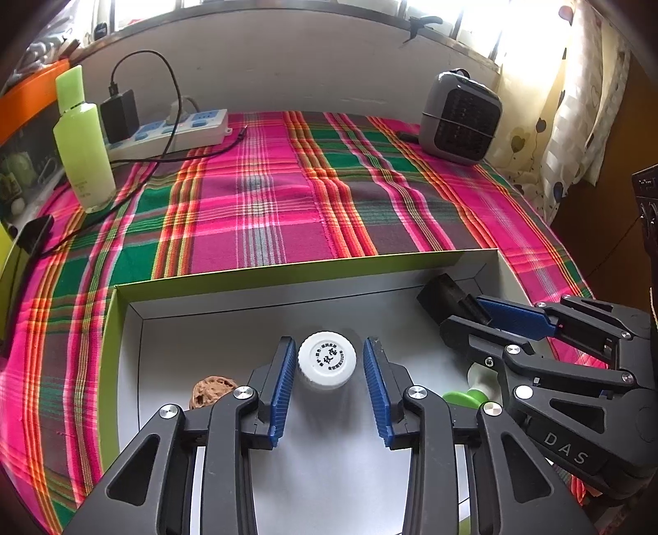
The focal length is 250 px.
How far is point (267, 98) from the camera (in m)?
0.374
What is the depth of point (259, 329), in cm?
13.2
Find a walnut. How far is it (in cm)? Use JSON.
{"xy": [212, 391], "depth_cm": 8.9}
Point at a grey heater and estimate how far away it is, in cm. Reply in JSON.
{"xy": [461, 117], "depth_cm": 25.4}
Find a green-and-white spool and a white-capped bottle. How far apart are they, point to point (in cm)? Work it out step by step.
Green-and-white spool: at (468, 394), depth ≈ 9.7 cm
White-capped bottle: at (327, 359), depth ≈ 10.9 cm
Gap in the image plane ≈ 6.9 cm
Depth gap = 10.9 - 9.7 = 1.2 cm
Distance = √(gap in the image plane² + depth gap²) = √(6.9² + 1.2²) = 7.0 cm
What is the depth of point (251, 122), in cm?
30.2
